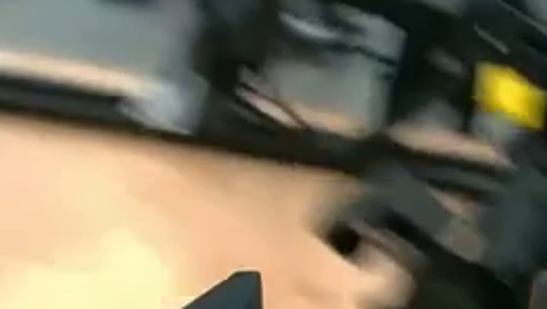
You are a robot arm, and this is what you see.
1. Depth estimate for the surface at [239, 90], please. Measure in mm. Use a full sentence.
The distance from the camera to the surface at [239, 90] comes out to 709 mm.
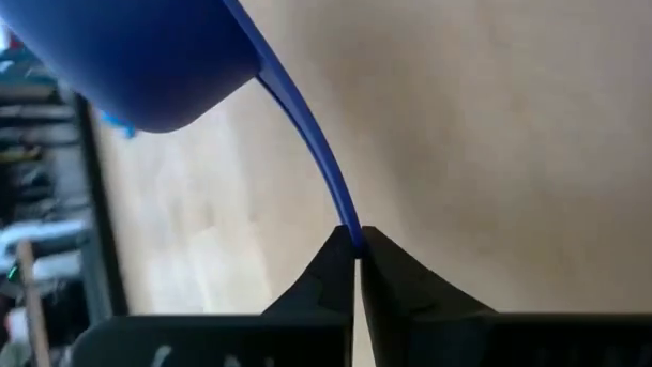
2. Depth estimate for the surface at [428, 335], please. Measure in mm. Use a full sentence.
The distance from the camera to the surface at [428, 335] comes out to 51 mm.
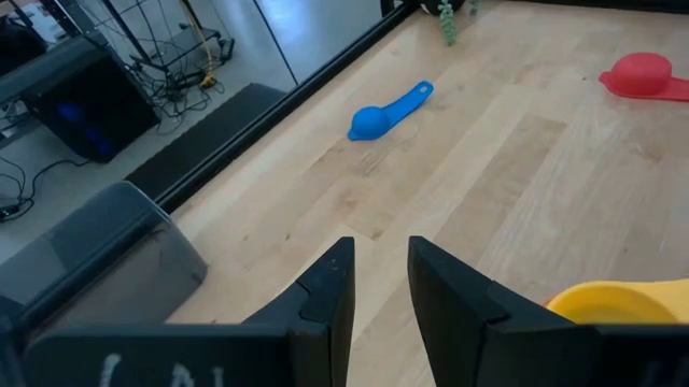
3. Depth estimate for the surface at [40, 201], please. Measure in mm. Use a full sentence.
The distance from the camera to the surface at [40, 201] comes out to 2001 mm.
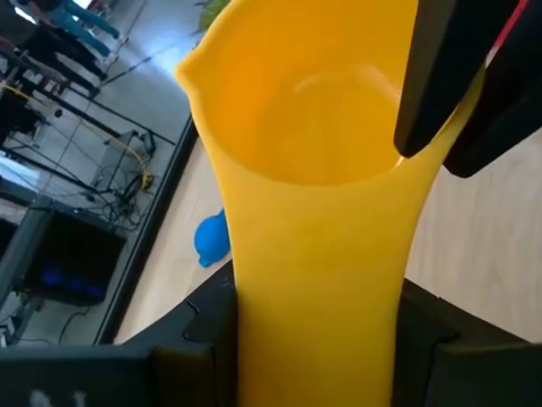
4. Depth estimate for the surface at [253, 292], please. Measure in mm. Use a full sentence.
The distance from the camera to the surface at [253, 292] comes out to 78 mm.
